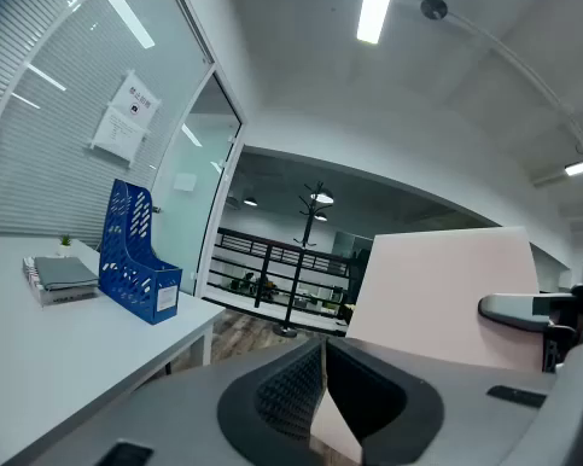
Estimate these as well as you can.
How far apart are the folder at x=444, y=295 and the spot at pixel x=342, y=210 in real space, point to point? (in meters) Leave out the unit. 5.42
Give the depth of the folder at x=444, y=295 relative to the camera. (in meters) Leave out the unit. 0.15
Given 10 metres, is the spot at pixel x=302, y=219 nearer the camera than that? Yes
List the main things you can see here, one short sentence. A white desk with a file holder, a notebook stack and a small plant, plus a glass partition with paper signs, a coat rack, a large pale panel and ceiling lights.
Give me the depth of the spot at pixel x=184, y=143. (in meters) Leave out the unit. 1.71
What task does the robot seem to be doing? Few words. Unclear; gripper is empty near an office desk
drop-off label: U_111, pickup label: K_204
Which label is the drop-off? U_111
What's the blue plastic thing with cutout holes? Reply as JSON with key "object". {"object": "file holder"}
